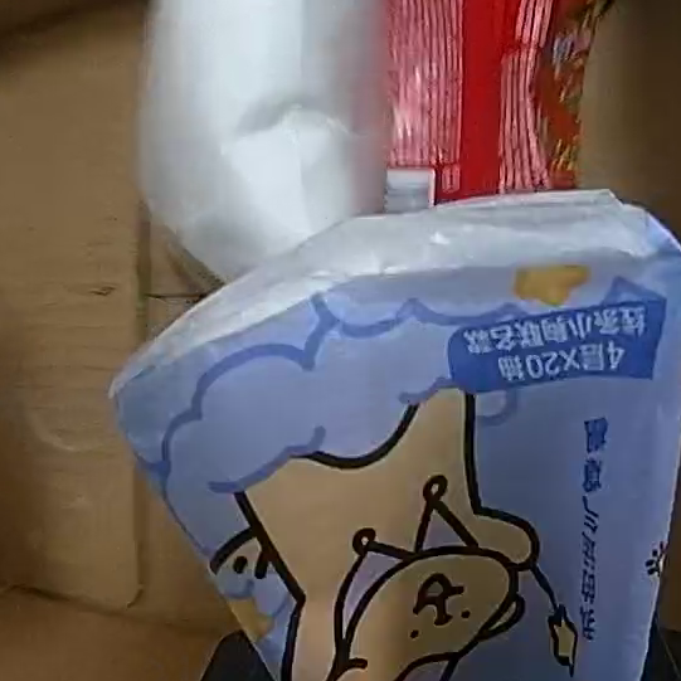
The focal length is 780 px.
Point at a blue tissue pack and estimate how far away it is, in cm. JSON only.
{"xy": [416, 437], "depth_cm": 7.9}
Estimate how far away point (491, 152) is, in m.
0.19
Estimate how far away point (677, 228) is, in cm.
21.3
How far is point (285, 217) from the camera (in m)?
0.16
